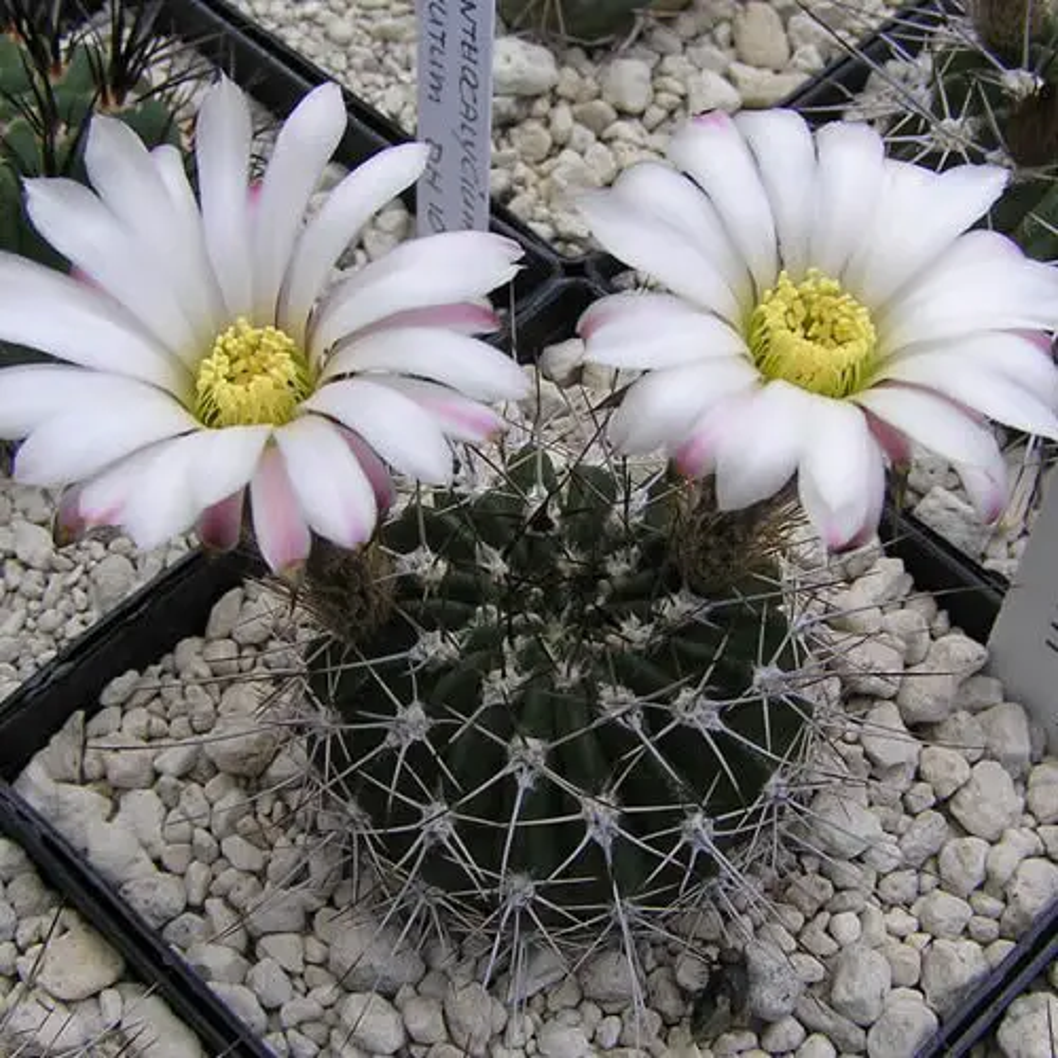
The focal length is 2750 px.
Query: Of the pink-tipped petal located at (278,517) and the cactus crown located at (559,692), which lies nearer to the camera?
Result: The pink-tipped petal sits closer.
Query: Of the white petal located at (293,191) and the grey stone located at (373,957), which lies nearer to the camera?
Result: The white petal sits closer.
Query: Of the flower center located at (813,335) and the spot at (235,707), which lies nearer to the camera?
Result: The flower center located at (813,335) sits closer.
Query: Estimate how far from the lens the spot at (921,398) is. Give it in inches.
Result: I'd estimate 12.0 inches.
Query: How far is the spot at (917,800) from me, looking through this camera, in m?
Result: 0.419 metres.
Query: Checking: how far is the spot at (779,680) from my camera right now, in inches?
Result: Approximately 14.0 inches.
